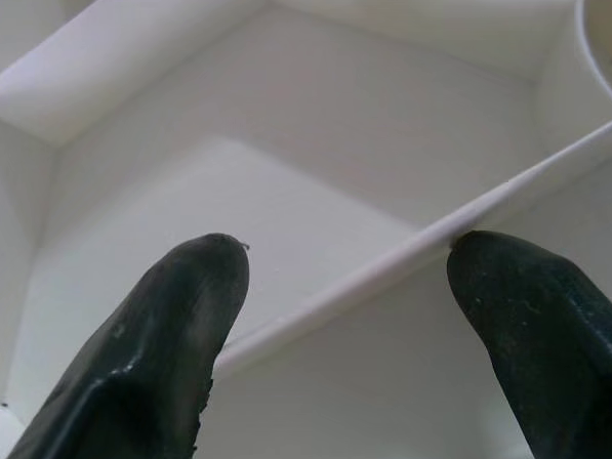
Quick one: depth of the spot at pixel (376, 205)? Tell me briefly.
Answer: The z-distance from the camera to the spot at pixel (376, 205) is 14.3 cm.
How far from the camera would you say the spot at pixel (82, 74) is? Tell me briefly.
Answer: The depth of the spot at pixel (82, 74) is 22.7 cm.
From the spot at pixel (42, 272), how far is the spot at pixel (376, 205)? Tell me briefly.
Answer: Between the spot at pixel (42, 272) and the spot at pixel (376, 205), the distance is 17.8 cm.
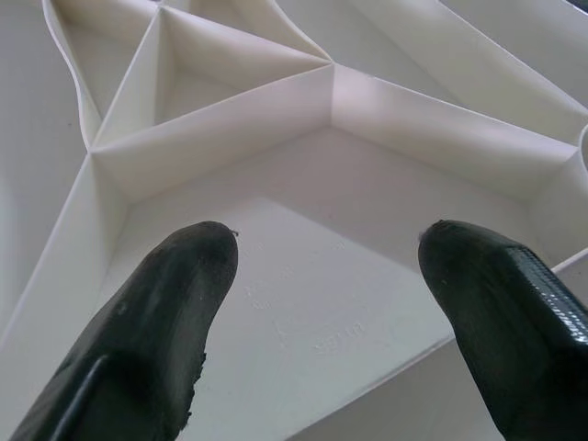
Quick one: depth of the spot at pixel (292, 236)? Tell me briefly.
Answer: The z-distance from the camera to the spot at pixel (292, 236) is 17.4 cm.
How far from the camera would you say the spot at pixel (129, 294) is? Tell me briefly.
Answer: The depth of the spot at pixel (129, 294) is 6.3 cm.
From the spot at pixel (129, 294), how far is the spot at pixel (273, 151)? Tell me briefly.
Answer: Between the spot at pixel (129, 294) and the spot at pixel (273, 151), the distance is 14.7 cm.
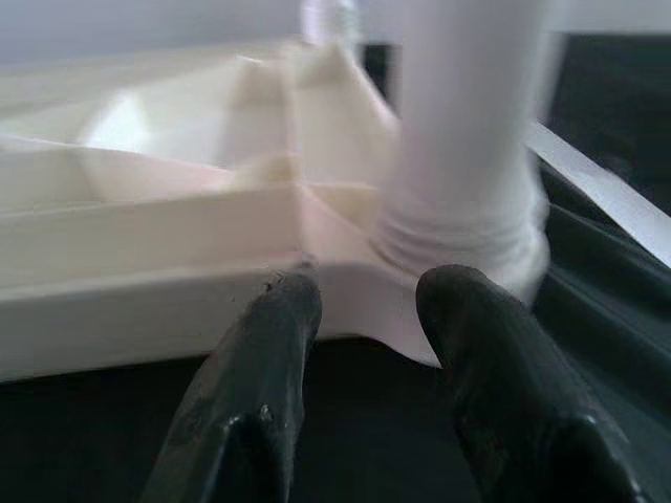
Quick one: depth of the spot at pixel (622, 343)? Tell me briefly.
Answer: The z-distance from the camera to the spot at pixel (622, 343) is 14.7 cm.
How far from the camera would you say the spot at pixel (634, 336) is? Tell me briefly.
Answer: The depth of the spot at pixel (634, 336) is 14.8 cm.
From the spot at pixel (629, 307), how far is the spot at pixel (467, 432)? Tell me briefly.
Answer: Between the spot at pixel (629, 307) and the spot at pixel (467, 432), the distance is 12.6 cm.
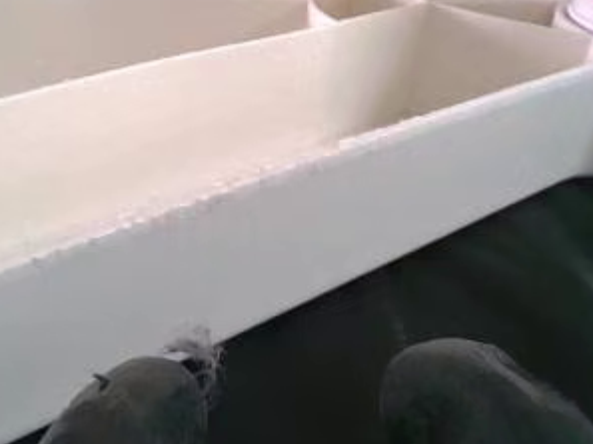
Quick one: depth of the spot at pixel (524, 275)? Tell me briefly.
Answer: The z-distance from the camera to the spot at pixel (524, 275) is 18.7 cm.
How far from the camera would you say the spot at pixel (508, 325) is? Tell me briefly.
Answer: The depth of the spot at pixel (508, 325) is 17.2 cm.
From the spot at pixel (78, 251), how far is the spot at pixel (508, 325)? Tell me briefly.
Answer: Between the spot at pixel (78, 251) and the spot at pixel (508, 325), the distance is 9.6 cm.
